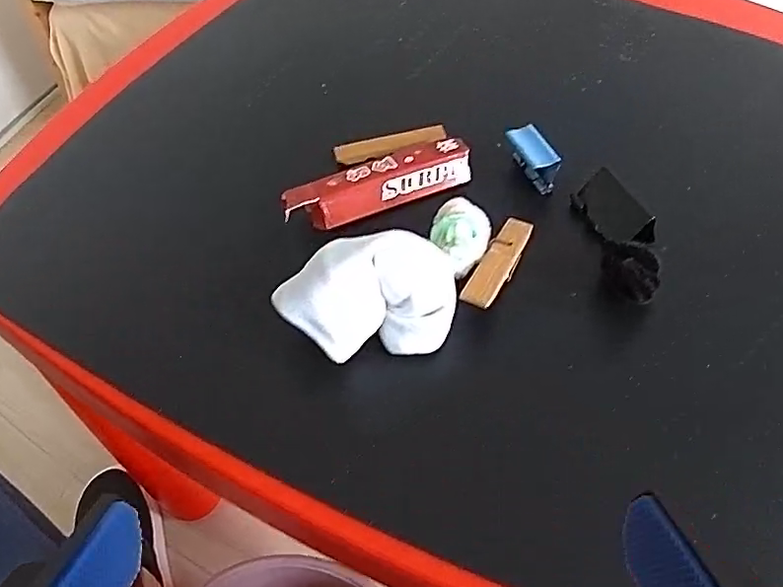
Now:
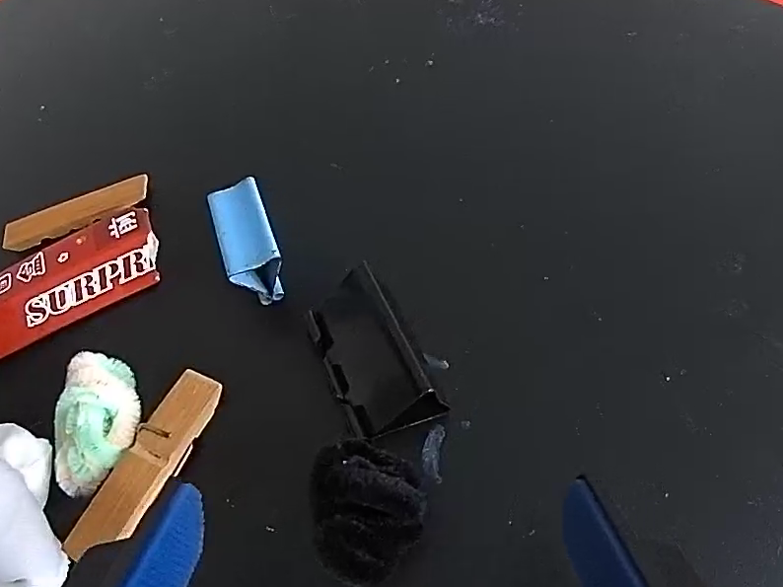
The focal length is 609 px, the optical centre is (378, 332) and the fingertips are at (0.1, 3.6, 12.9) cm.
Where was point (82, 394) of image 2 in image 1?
[457, 218]
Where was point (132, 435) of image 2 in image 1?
[487, 245]
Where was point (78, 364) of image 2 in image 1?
[450, 204]
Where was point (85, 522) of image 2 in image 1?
[470, 285]
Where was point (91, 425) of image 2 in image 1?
[464, 235]
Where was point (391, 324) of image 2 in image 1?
[628, 191]
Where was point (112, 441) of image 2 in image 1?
[476, 246]
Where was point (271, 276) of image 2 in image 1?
[548, 176]
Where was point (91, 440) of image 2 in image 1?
[465, 243]
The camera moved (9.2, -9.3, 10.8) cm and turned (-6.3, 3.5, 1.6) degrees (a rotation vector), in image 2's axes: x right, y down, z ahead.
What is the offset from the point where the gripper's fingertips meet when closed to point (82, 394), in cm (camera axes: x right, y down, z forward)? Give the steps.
Same point in image 1: (457, 218)
Lens distortion: too large to triangulate
Estimated depth ≈ 14.1 cm
Right of the camera ≈ -7.5 cm
Down from the camera ≈ 1.6 cm
From the fingertips = (right, down, depth) - fingertips = (-7.5, 1.6, 14.1) - (0.1, 3.6, 12.9) = (-7.6, -2.0, 1.2) cm
If I closed now, would that point be between the fingertips? no
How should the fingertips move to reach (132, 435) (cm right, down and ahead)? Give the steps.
Same point in image 1: (487, 245)
Lens distortion: noticeable, but triangulation still works here
Corrected for the turn = (487, 245) rotated by (6.3, -3.5, -1.6) degrees = (447, 174)
Parallax in x = 447 - 132 = 315 px
Pixels from centre = 447 - 378 = 69 px
Depth = (focal length · move right - pixels from centre · move ahead) / parallax = (609 · 9.2 - 69 · 10.8) / 315 = (5602.8 - 745.2) / 315 = 4857.6 / 315 = 15.4 cm
Right of the camera ≈ -6.7 cm
Down from the camera ≈ 2.8 cm
From the fingertips = (right, down, depth) - fingertips = (-6.7, 2.8, 15.4) - (0.1, 3.6, 12.9) = (-6.8, -0.8, 2.5) cm
If I closed now, would that point be between the fingertips? no
